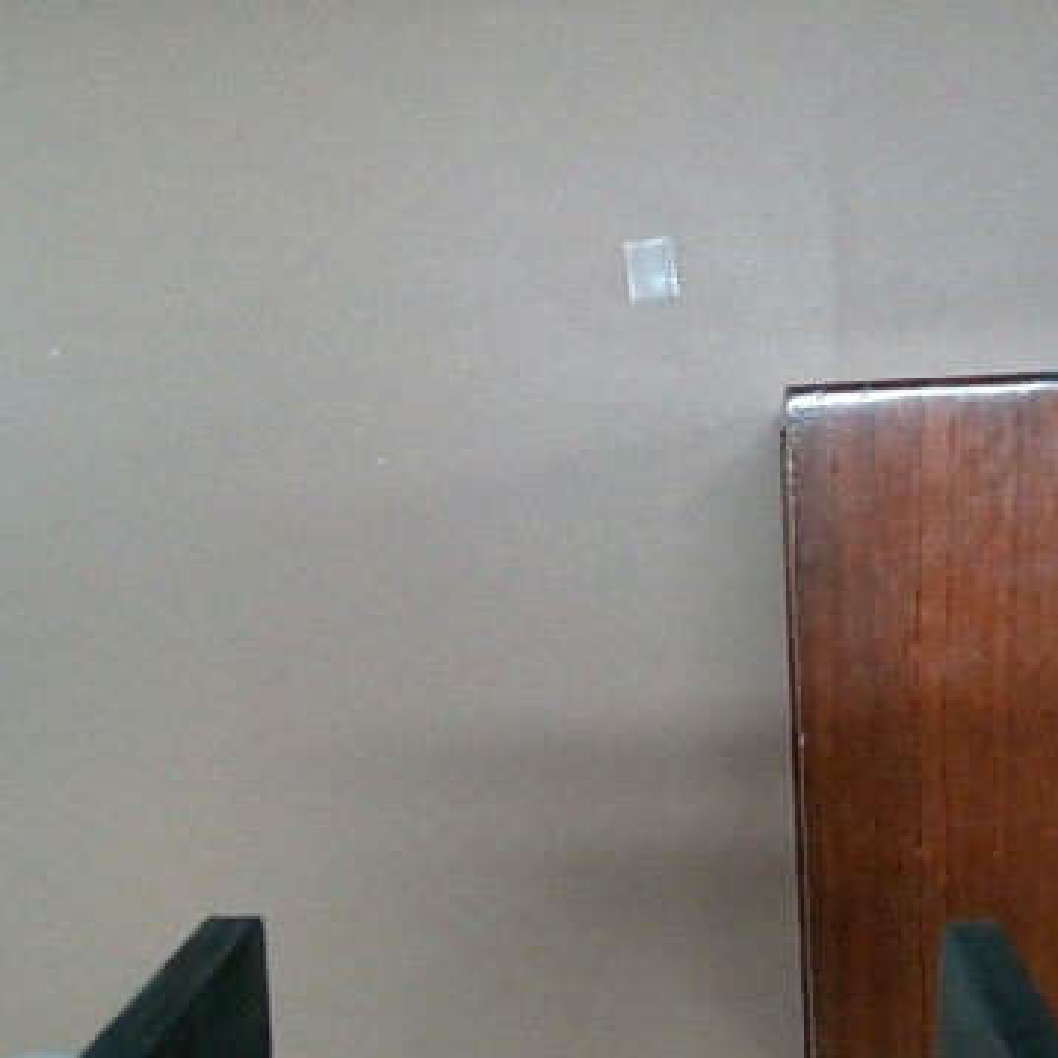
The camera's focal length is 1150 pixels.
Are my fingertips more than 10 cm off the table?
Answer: yes
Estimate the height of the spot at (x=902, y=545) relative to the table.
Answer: It's 0.0 cm up.
